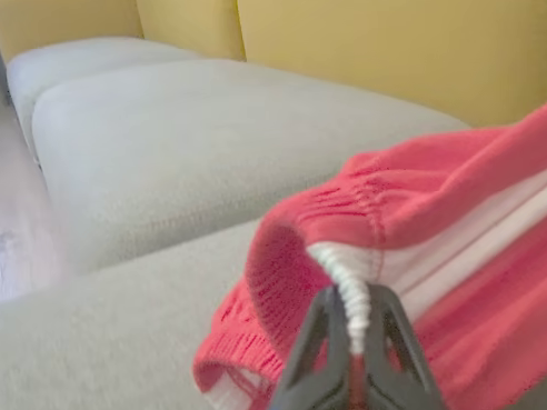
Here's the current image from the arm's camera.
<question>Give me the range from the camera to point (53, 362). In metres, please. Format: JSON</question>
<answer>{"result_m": 0.296}</answer>
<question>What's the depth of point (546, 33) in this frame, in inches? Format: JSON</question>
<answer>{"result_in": 28.2}</answer>
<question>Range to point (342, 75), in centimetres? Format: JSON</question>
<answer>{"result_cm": 119.0}</answer>
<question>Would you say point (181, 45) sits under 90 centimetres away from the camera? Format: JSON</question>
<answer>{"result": false}</answer>
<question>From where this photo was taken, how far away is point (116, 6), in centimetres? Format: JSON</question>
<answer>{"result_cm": 266.3}</answer>
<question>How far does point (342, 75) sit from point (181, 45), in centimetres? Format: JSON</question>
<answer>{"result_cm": 115.7}</answer>
